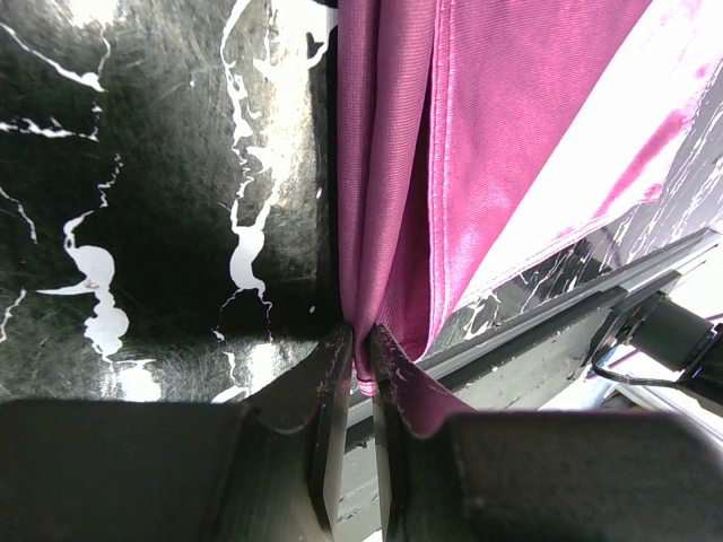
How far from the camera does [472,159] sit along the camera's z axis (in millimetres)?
139

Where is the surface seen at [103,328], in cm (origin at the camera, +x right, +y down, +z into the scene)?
(-5.6, 1.1, 9.4)

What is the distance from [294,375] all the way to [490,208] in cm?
9.9

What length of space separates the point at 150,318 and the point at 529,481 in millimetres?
92

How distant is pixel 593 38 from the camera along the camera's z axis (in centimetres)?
14.4

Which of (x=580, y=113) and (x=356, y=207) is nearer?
(x=356, y=207)

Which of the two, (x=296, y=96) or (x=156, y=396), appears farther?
(x=156, y=396)

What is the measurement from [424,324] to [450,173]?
55mm

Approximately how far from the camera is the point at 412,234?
138 millimetres

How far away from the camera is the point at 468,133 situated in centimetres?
13.1

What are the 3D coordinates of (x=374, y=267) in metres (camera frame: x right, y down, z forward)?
(0.003, -0.002, 0.126)

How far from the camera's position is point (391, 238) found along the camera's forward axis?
123 millimetres

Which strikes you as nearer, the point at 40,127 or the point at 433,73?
the point at 40,127

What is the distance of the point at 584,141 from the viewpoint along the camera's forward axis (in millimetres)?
184

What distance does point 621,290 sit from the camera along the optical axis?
0.415 metres

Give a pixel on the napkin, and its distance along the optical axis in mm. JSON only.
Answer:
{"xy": [508, 113], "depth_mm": 138}

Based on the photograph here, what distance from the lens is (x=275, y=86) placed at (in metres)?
0.089

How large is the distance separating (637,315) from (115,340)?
19.38 inches
